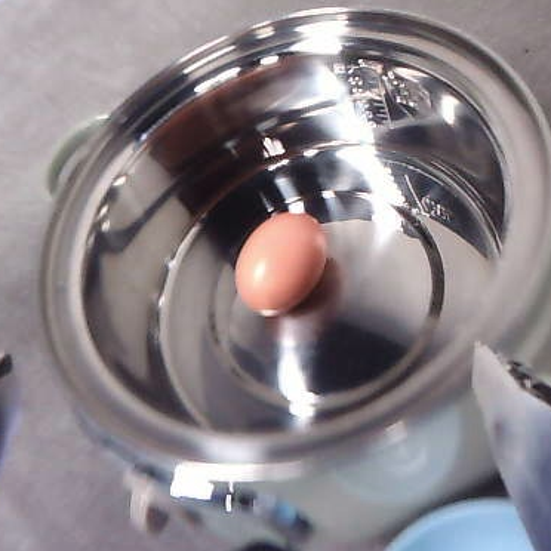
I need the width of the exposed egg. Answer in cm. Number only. 4.4
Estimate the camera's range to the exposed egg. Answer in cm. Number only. 33.5
